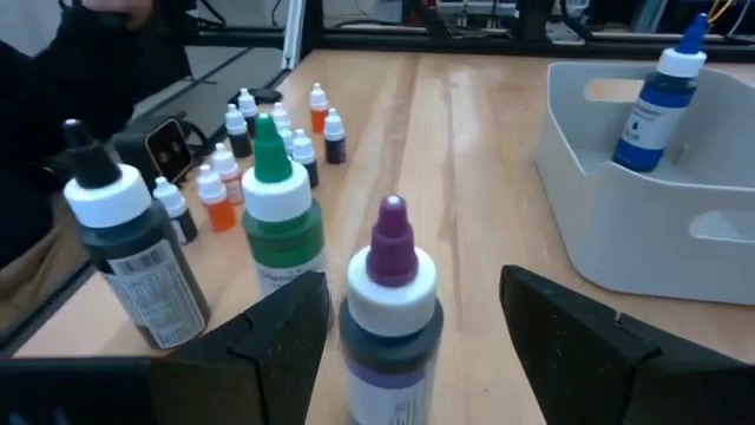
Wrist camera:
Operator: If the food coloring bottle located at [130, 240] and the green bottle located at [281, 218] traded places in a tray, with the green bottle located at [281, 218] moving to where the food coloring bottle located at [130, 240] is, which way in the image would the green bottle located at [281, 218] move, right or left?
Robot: left
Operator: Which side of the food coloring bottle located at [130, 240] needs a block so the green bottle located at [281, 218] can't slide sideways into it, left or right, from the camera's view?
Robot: right
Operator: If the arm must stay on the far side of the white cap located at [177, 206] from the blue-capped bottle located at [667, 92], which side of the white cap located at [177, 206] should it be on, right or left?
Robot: left
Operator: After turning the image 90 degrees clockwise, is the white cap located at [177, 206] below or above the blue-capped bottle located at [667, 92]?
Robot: above
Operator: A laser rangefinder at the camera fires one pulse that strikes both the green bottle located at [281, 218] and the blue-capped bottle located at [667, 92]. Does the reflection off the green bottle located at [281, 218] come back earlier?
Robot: yes
